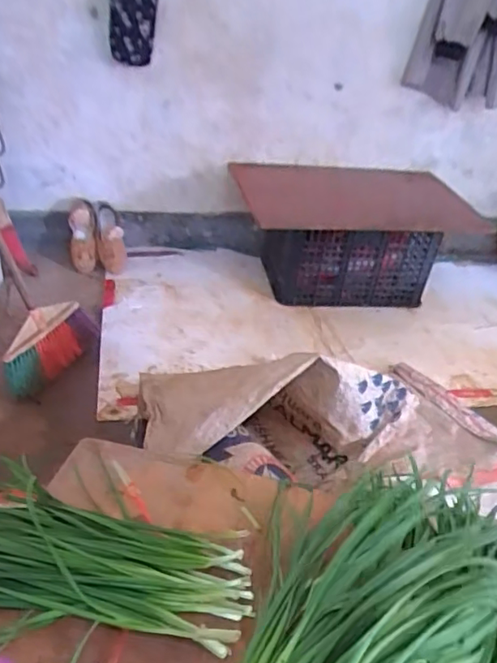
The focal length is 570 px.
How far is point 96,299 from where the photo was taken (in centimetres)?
192.2

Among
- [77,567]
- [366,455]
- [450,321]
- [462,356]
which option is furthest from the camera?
[450,321]

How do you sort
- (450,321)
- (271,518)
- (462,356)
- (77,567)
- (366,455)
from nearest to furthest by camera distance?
(77,567) → (271,518) → (366,455) → (462,356) → (450,321)

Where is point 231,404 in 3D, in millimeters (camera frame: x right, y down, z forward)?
(-32, 144, 1074)

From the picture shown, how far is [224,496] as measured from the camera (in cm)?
67.8

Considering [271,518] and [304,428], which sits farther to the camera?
[304,428]

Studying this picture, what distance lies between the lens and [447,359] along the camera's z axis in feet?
5.469

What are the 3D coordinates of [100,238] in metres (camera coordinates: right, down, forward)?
(-0.493, -0.288, 2.012)

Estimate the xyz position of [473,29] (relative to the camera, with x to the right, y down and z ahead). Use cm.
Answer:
(76.6, -99.0, 216.0)

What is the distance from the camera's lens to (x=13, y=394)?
1374mm

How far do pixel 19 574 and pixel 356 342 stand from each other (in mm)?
1333

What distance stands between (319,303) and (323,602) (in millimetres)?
1622

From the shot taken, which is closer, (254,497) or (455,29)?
(254,497)

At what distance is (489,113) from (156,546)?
2211 millimetres

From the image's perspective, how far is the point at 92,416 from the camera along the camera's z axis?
4.456ft

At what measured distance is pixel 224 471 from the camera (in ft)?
2.306

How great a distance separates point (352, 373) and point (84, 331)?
0.789m

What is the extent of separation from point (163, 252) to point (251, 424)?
1041 mm

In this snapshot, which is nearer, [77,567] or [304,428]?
[77,567]

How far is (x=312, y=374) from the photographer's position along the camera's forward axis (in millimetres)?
1129

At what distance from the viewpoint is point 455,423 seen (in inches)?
54.49

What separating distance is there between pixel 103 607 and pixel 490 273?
2191mm

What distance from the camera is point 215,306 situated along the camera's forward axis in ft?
6.035
